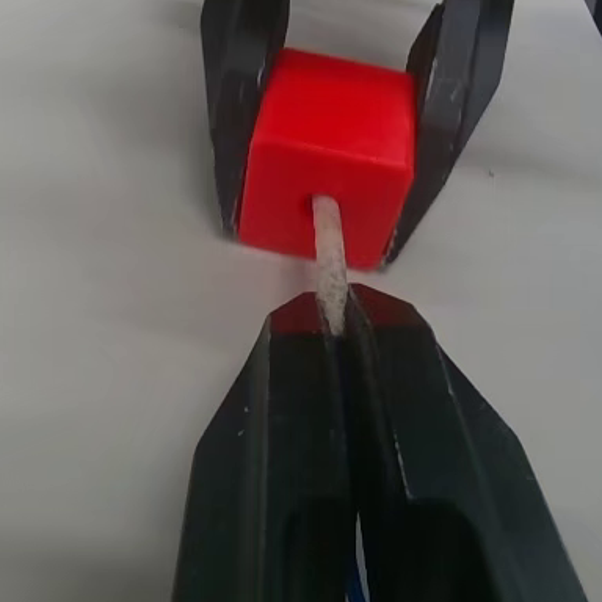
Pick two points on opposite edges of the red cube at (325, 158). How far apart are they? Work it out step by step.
True size ≈ 2.8 cm
Edges: (250, 143), (413, 176)
Apparent size = √((413 - 250)² + (176 - 143)²) = 166 px
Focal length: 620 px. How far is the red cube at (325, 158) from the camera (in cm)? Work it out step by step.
Depth = focal length · true size / apparent size = 620 · 2.8 / 166 = 10.5 cm
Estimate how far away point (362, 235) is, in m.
0.113
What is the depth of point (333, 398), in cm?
6.5
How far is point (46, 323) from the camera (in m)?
0.103
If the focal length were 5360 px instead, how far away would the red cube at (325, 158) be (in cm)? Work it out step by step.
Depth = focal length · true size / apparent size = 5360 · 2.8 / 166 = 90.4 cm
